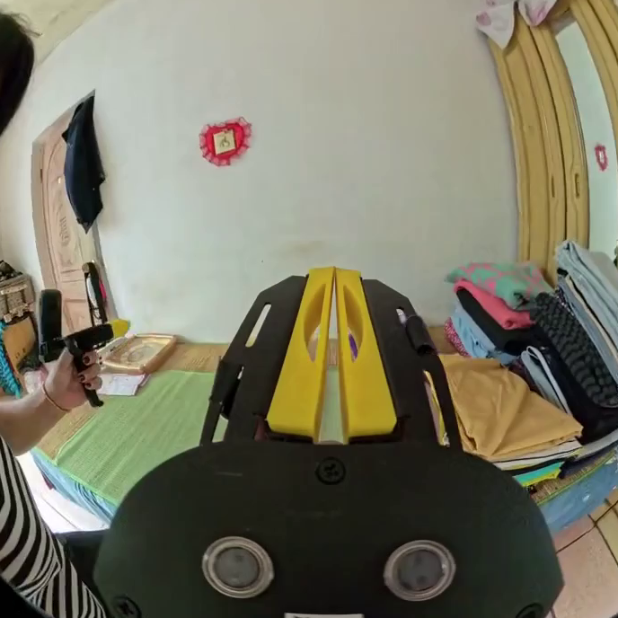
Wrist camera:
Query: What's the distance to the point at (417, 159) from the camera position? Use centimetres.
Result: 106.1 centimeters
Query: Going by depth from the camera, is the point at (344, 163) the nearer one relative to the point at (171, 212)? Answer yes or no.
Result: Yes
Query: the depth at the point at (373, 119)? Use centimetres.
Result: 101.1 centimeters
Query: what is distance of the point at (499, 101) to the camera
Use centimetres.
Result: 82.2 centimeters
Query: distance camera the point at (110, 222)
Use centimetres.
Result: 138.9 centimeters
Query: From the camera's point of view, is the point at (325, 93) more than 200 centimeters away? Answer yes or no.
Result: No
